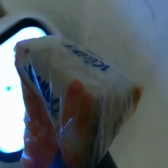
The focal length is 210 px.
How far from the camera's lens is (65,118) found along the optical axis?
7.3 cm

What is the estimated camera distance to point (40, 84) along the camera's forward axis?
0.082 meters

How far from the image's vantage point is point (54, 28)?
0.164 metres

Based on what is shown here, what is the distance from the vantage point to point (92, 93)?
0.216 ft

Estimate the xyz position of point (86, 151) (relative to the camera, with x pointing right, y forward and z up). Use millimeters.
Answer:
(1, 70, -23)

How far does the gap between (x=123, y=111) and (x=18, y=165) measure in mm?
103

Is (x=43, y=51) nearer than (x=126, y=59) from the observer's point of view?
Yes

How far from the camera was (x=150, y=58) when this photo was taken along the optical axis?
190mm

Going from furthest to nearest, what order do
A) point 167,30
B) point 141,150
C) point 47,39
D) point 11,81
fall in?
point 141,150 > point 167,30 > point 11,81 > point 47,39

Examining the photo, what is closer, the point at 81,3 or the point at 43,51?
the point at 43,51

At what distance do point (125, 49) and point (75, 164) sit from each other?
0.144m

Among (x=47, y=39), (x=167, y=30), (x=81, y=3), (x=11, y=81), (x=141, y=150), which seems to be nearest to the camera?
(x=47, y=39)

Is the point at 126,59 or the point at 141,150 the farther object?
the point at 141,150

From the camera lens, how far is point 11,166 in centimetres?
14.2

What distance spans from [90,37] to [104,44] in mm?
15

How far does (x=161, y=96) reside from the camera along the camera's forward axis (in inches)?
8.15

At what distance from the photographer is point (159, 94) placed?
8.12 inches

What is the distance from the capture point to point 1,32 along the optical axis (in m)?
0.141

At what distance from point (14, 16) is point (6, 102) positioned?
61mm

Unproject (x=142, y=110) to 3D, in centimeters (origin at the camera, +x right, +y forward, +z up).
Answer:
(6.2, 22.7, -2.9)

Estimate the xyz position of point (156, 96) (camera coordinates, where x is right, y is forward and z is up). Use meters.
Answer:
(0.071, 0.209, -0.012)

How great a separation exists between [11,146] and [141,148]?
7.00 inches
